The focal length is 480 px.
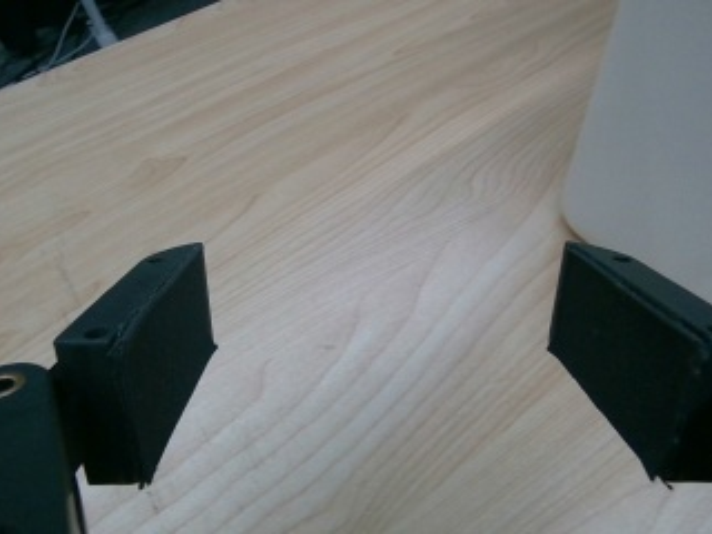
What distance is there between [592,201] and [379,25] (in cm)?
24.8

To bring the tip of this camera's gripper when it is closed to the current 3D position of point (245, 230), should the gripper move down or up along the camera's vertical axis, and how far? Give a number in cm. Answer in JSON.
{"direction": "up", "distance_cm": 2.7}

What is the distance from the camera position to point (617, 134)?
19.0cm

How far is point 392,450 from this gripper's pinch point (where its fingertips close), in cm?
10.1

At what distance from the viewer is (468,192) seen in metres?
0.269

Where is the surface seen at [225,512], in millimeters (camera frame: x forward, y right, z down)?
(179, -49, 93)

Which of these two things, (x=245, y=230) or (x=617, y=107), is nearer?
(x=617, y=107)

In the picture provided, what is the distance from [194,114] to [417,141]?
15.6 cm

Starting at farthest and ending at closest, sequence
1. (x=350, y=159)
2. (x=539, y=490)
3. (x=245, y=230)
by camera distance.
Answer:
(x=350, y=159) > (x=245, y=230) > (x=539, y=490)

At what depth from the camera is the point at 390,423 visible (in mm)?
195

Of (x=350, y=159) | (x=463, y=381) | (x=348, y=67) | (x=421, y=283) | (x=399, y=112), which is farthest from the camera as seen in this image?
(x=348, y=67)

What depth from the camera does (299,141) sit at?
0.305 metres

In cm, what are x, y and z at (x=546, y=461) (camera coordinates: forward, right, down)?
(18.3, 7.2, 7.4)

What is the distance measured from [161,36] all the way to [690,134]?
39.2 cm

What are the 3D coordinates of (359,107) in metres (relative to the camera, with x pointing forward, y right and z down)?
(0.322, 0.002, -0.106)

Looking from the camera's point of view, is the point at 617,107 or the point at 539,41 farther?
the point at 539,41

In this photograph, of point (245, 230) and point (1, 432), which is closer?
point (1, 432)

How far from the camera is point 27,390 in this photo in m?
0.065

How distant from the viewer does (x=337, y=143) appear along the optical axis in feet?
0.989

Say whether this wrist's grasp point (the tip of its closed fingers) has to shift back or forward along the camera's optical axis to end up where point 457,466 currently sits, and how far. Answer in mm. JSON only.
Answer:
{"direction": "forward", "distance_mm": 72}

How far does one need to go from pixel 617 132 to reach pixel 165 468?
0.223 metres

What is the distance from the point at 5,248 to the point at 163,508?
184 mm

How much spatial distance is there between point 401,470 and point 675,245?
0.141m

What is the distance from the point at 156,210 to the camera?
0.277 meters

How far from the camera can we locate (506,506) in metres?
0.175

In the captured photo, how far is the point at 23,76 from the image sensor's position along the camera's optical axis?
63.10 inches

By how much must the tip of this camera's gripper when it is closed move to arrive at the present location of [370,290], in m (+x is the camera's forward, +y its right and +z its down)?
(0.122, -0.001, 0.005)
